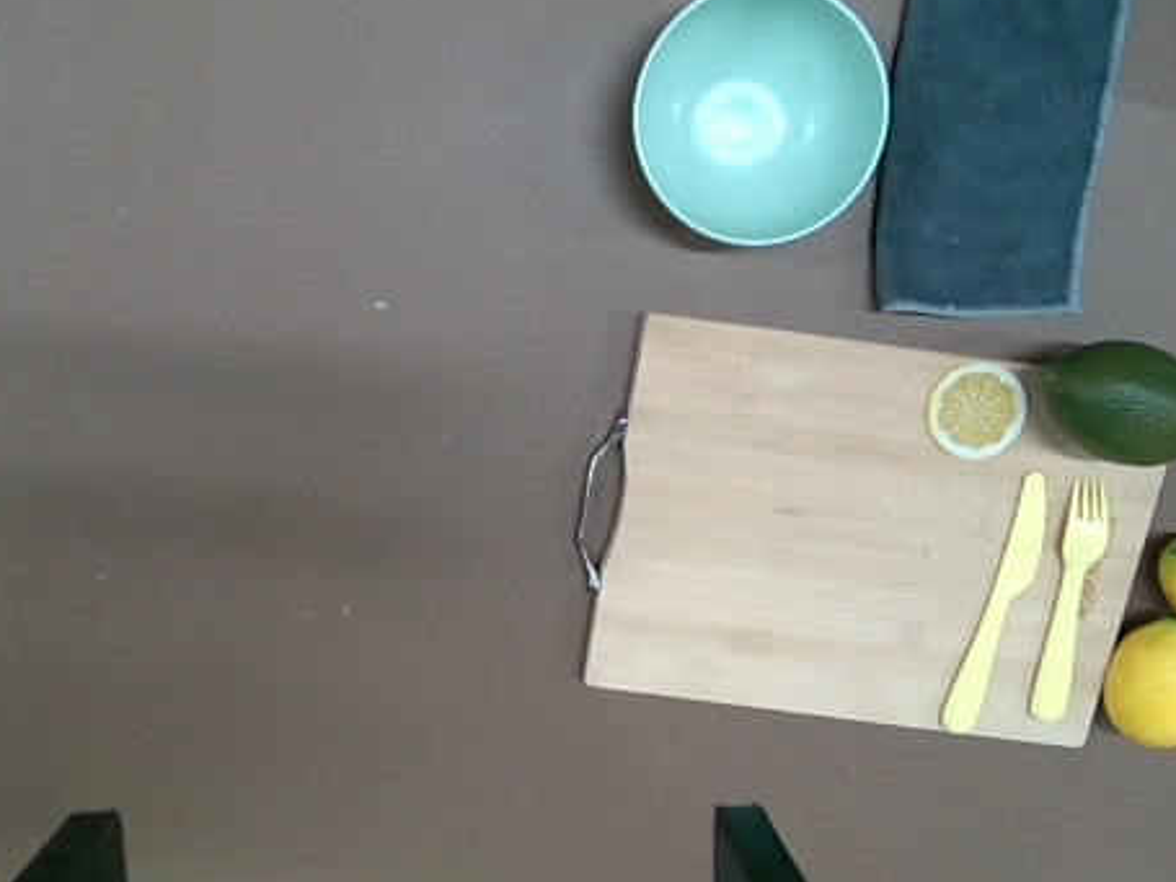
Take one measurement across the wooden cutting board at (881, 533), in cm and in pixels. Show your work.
Actual size ≈ 32.2 cm
Endpoints: (623, 500), (1135, 567)
Size in pixels = √((1135 − 623)² + (567 − 500)²) = 516 px
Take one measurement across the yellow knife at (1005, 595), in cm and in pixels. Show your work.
Actual size ≈ 16.4 cm
Endpoints: (957, 730), (1044, 486)
Size in pixels = √((1044 − 957)² + (730 − 486)²) = 259 px
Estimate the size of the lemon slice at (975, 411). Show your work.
Actual size ≈ 5.8 cm
Endpoints: (929, 411), (1027, 411)
Size in pixels = 1027 − 929 = 98 px
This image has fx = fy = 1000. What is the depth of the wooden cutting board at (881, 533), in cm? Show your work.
Depth = focal length × actual size ÷ size in pixels = 1000 × 32.2 ÷ 516 = 62.4 cm
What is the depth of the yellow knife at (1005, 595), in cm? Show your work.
Depth = focal length × actual size ÷ size in pixels = 1000 × 16.4 ÷ 259 = 63.3 cm
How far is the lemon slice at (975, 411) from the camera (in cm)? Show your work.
Depth = focal length × actual size ÷ size in pixels = 1000 × 5.8 ÷ 98 = 59.2 cm
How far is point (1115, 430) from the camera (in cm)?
54.1
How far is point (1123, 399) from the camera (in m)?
0.534
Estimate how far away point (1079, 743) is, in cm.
64.1
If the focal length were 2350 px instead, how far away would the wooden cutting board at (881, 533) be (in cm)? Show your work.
Depth = focal length × actual size ÷ size in pixels = 2350 × 32.2 ÷ 516 = 146.6 cm
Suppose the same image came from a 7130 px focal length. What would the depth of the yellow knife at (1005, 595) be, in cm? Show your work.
Depth = focal length × actual size ÷ size in pixels = 7130 × 16.4 ÷ 259 = 451.5 cm
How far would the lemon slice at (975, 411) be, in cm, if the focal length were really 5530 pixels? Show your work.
Depth = focal length × actual size ÷ size in pixels = 5530 × 5.8 ÷ 98 = 327.3 cm
